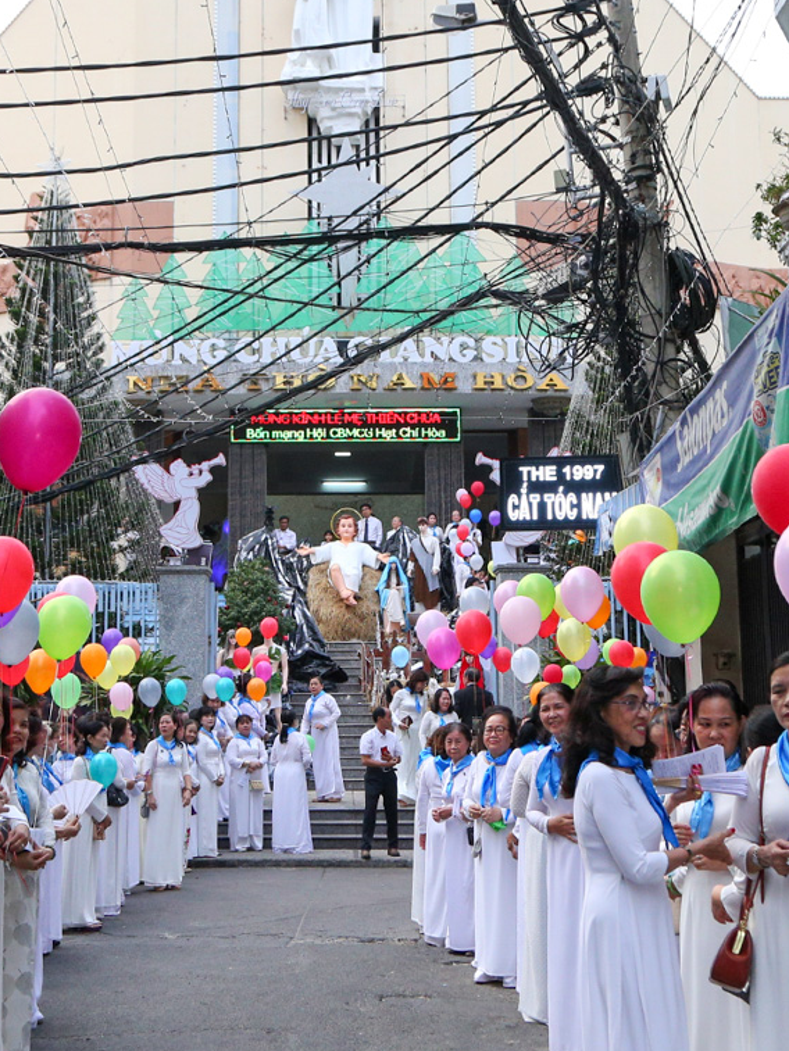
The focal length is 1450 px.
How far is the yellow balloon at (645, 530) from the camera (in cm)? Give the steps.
Endpoints: (611, 535), (679, 535)
Physical size: about 35.9 cm
Apparent size = 679 - 611 = 68 px
Distance from the camera = focal length * physical size / apparent size = 1450 * 35.9 / 68 = 765.5 cm
